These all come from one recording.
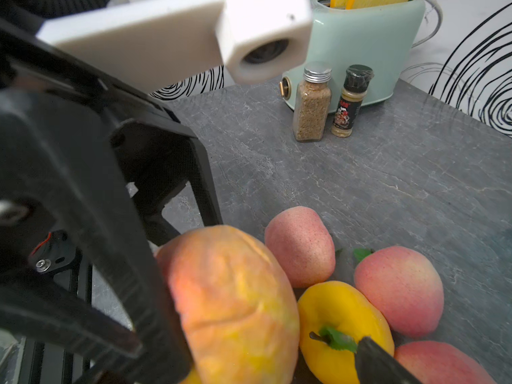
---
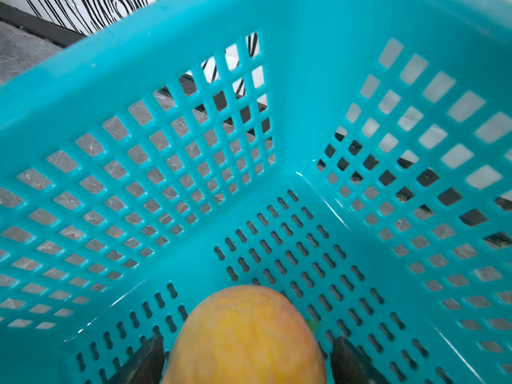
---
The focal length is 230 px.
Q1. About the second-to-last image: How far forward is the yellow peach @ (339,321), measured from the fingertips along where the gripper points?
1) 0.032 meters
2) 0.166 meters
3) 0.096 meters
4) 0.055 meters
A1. 4

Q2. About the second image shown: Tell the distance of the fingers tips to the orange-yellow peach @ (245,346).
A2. 0.019 meters

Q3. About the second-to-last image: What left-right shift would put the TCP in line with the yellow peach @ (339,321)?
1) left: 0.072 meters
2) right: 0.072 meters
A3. 2

